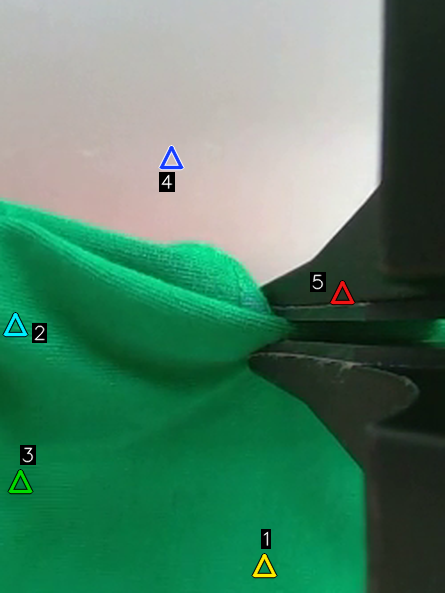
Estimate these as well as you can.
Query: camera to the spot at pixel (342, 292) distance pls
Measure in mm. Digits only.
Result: 92
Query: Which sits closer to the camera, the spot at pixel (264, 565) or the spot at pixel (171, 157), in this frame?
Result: spot at pixel (264, 565)
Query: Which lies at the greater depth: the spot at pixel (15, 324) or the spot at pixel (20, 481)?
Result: spot at pixel (20, 481)
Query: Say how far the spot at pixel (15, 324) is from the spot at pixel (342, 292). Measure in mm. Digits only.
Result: 76
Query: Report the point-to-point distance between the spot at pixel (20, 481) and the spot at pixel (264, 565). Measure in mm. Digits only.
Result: 71
